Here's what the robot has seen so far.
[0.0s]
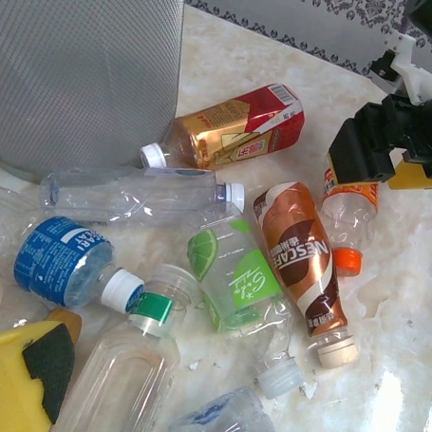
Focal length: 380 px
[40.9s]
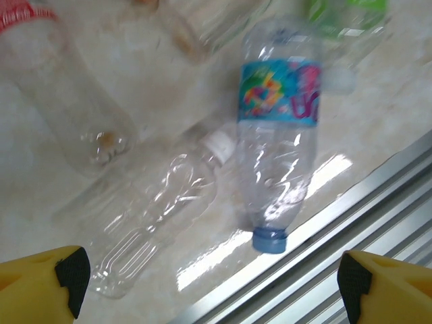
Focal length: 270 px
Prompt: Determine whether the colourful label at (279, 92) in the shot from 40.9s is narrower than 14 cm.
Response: yes

